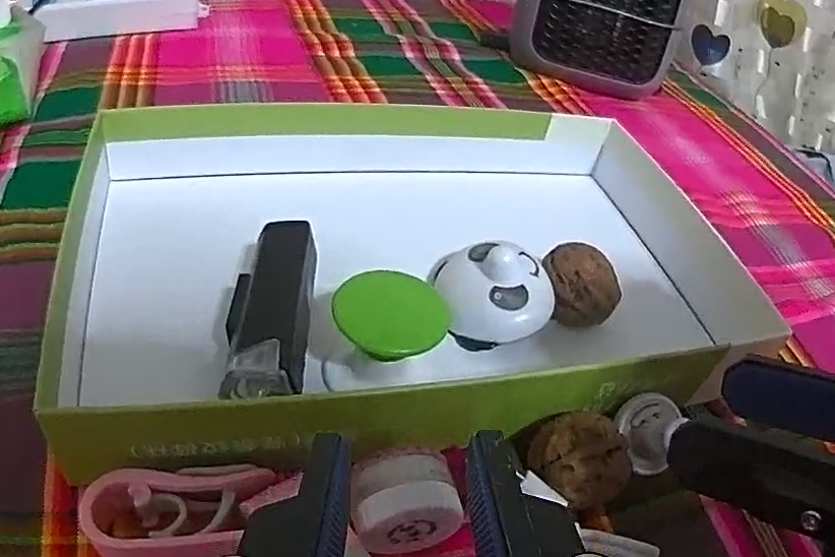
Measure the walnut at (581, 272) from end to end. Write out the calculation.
Actual size: about 3.1 cm
Edges: (575, 242), (592, 326)
Apparent size = sqrt((592 - 575)^2 + (326 - 242)^2) = 86 px
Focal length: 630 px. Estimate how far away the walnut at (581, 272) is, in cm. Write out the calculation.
Depth = focal length * actual size / apparent size = 630 * 3.1 / 86 = 22.7 cm
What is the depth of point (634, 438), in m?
0.182
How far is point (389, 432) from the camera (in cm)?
16.4
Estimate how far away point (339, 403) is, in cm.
14.9
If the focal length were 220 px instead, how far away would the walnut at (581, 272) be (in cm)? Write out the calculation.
Depth = focal length * actual size / apparent size = 220 * 3.1 / 86 = 7.9 cm
